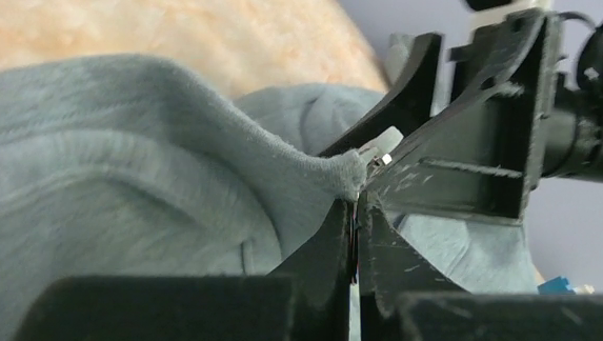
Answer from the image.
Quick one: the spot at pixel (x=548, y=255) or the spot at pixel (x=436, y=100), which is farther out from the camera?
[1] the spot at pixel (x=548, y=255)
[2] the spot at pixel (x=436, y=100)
1
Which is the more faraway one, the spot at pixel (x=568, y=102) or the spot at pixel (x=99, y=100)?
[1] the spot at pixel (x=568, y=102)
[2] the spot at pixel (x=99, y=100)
1
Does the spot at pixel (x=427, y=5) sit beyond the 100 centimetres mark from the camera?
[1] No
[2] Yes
1
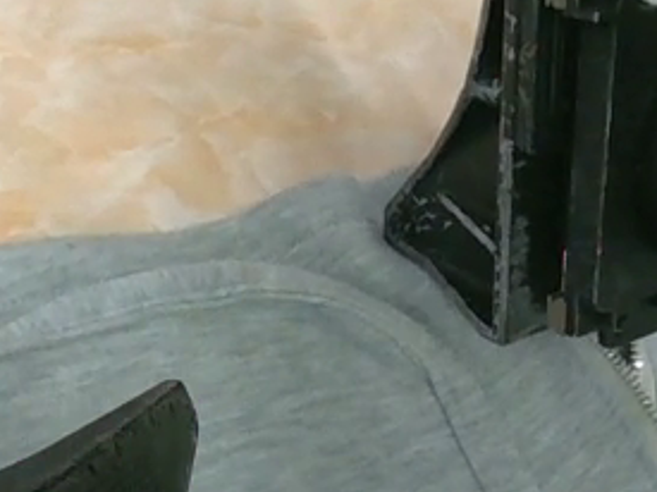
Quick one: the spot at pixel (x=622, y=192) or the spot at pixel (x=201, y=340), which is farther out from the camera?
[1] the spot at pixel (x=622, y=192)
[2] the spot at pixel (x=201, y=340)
2
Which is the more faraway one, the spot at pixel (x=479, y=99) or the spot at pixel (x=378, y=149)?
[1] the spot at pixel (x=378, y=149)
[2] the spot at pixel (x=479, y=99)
1
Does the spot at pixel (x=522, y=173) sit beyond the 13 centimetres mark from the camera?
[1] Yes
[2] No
1
